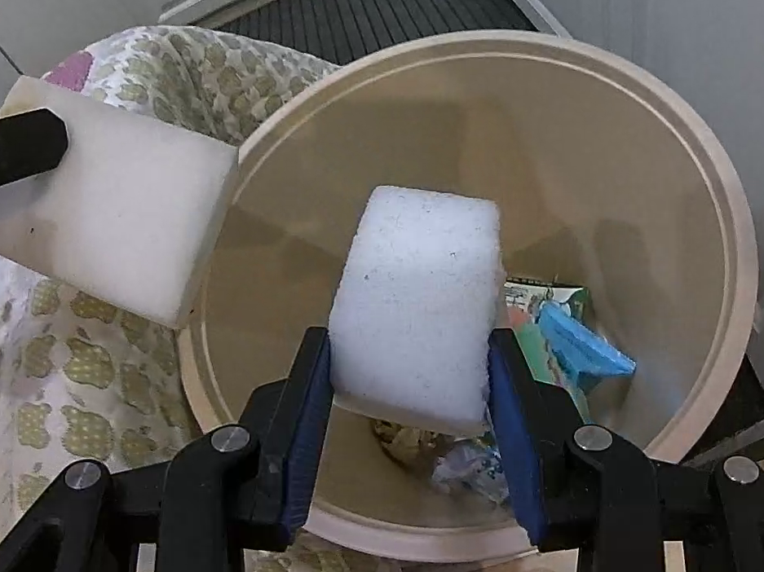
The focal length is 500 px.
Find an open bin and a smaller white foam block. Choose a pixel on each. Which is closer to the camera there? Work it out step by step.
Open bin: at (734, 226), depth ≈ 17.0 cm
Smaller white foam block: at (420, 291), depth ≈ 11.7 cm
Depths: 11.7 < 17.0
Answer: smaller white foam block
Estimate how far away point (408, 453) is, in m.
0.363
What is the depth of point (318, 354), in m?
0.105
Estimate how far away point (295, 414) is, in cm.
8.5
